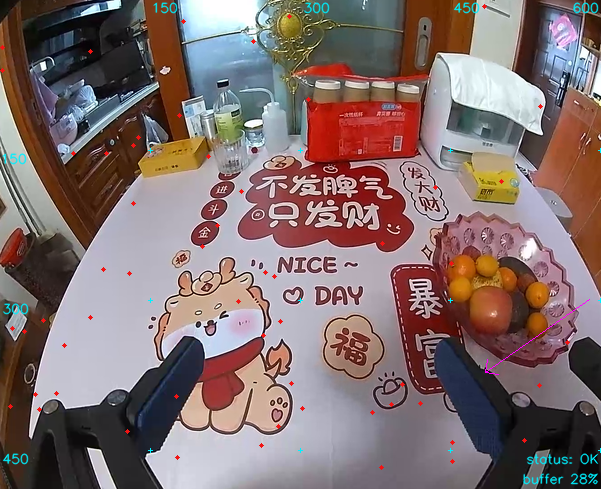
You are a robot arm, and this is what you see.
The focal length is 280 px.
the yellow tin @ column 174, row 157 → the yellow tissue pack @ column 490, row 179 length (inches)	29.8
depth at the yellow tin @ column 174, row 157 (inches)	24.8
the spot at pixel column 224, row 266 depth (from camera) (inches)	17.1
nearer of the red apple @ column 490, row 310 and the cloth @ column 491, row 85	red apple
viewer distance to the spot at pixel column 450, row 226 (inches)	14.9
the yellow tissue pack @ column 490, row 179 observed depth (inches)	19.5
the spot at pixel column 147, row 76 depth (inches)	63.3
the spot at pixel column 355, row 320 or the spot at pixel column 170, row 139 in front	spot at pixel column 355, row 320
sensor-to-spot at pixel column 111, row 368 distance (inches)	12.3
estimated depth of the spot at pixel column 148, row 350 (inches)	13.2
